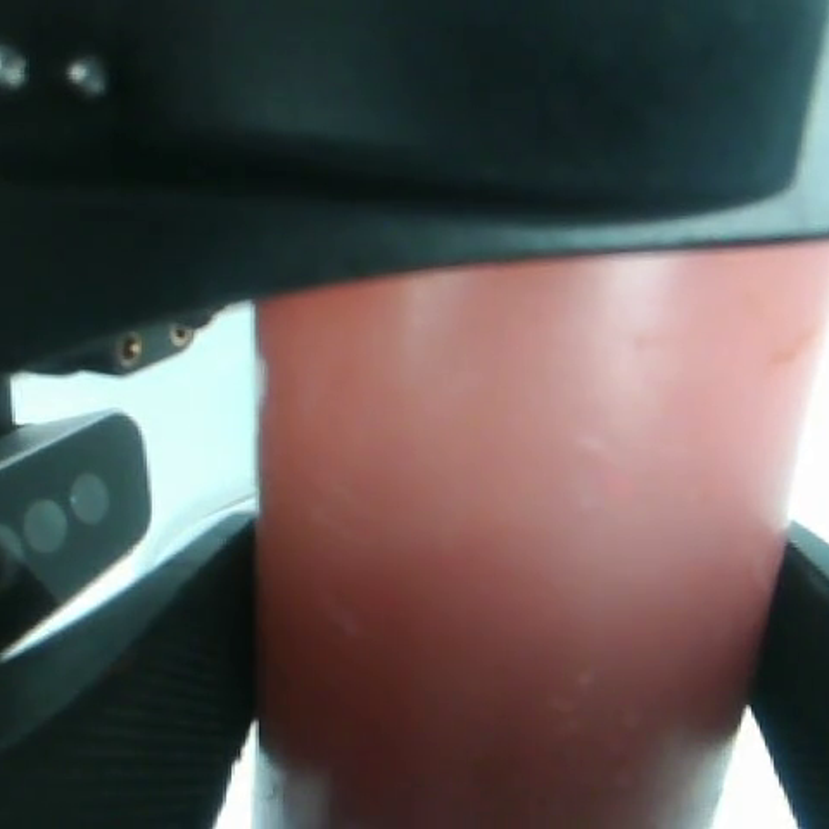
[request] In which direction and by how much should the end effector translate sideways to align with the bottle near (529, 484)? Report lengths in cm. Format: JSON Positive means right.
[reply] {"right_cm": 0.1}
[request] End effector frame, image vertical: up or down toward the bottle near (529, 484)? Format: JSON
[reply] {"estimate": "up"}
